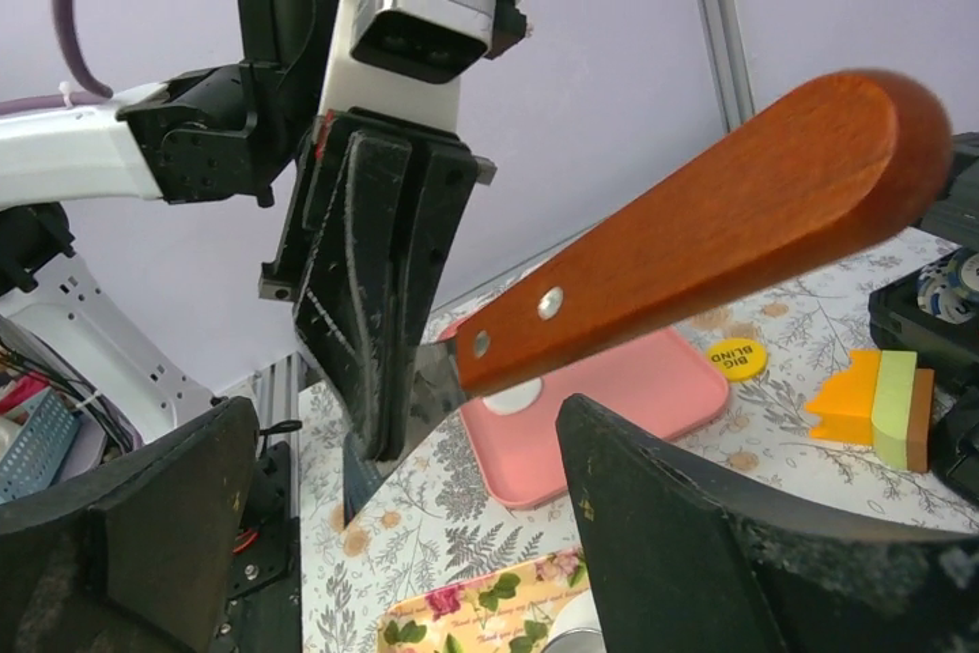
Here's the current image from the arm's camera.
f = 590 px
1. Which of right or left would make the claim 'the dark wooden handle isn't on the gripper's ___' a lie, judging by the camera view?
right
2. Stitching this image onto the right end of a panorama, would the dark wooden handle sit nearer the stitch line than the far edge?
no
